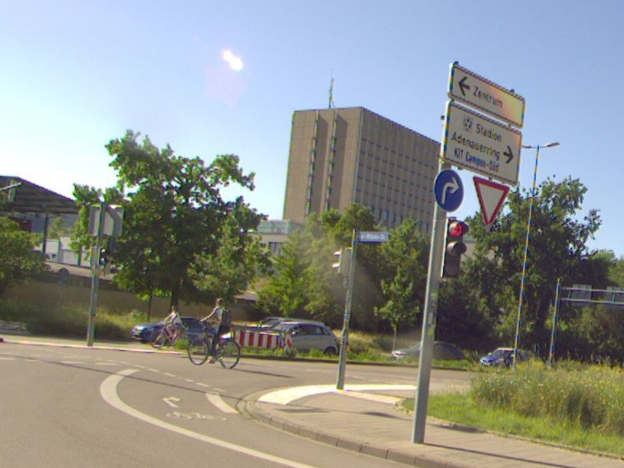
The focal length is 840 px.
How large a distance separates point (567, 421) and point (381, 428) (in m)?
3.19

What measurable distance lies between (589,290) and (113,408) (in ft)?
204

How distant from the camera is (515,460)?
10.9 metres

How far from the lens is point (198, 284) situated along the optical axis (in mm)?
48289

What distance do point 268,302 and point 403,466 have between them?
6649 cm

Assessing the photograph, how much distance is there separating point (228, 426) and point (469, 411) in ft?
14.6

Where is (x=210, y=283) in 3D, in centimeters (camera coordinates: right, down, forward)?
(-515, 265, 4727)

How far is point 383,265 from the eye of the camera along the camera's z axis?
7968 cm

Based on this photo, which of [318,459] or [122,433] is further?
[122,433]

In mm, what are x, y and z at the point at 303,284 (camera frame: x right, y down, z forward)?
(-515, 3727, 65698)

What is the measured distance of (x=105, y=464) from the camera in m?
8.95

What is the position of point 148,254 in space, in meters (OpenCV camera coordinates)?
(-9.23, 1.34, 53.29)

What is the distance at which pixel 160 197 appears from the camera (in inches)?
2280

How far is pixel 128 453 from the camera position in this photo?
9747 mm

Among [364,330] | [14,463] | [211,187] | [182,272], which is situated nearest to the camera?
[14,463]

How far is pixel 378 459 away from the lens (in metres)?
11.2

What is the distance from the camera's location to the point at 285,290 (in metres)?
64.7

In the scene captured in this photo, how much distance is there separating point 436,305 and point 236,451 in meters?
69.5

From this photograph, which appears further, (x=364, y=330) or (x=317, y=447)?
(x=364, y=330)

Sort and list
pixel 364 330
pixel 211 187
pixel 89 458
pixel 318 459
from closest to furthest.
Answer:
pixel 89 458 → pixel 318 459 → pixel 211 187 → pixel 364 330

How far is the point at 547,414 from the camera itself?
14472 millimetres

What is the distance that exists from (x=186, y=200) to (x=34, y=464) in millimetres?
52826

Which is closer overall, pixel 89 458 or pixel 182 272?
pixel 89 458
